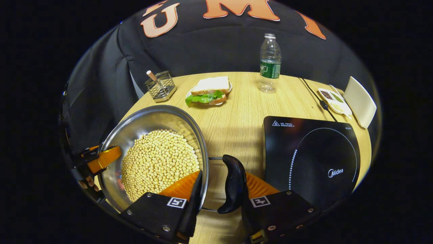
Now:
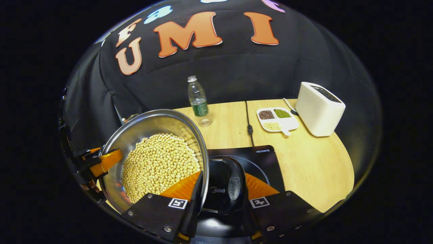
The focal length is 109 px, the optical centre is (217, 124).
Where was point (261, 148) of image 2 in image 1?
[343, 125]
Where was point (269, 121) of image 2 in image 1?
[332, 102]
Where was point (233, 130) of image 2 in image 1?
[305, 103]
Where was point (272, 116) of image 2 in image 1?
[332, 98]
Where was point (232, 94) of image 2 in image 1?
[284, 69]
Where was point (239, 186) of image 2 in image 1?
on the gripper
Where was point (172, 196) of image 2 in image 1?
on the gripper
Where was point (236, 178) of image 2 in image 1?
on the gripper
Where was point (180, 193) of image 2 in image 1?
on the gripper
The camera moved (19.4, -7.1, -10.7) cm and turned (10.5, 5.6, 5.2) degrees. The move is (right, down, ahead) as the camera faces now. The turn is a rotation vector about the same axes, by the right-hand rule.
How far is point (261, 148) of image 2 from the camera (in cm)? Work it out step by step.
Same point in image 1: (343, 125)
Lens distortion: too large to triangulate
Estimated depth ≈ 25.8 cm
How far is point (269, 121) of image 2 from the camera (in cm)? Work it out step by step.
Same point in image 1: (332, 102)
Lens distortion: too large to triangulate
Estimated depth ≈ 38.0 cm
